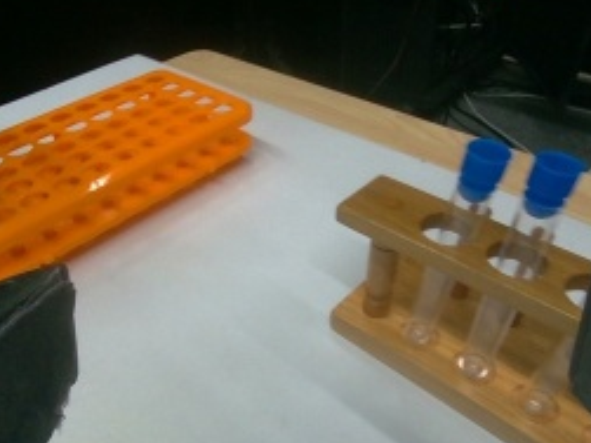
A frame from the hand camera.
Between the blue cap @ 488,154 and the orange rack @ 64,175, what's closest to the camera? The blue cap
